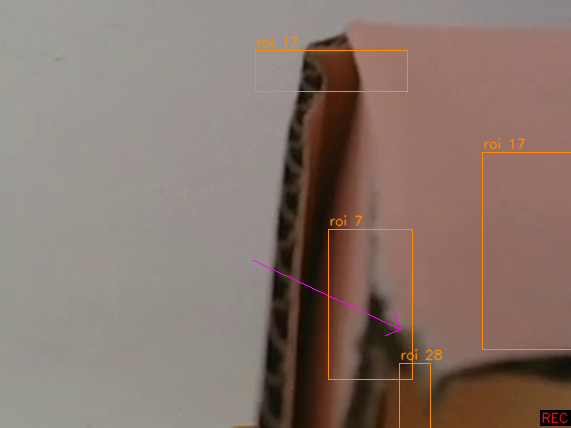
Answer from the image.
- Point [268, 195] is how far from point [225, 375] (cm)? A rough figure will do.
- approx. 7cm
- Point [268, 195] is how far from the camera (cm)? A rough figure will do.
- approx. 31cm
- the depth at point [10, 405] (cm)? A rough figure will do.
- approx. 31cm
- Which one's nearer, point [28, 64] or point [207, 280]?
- point [207, 280]
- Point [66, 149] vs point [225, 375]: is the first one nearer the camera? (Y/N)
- N
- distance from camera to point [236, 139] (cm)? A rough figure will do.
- approx. 32cm
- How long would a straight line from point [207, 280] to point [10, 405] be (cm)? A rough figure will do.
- approx. 10cm
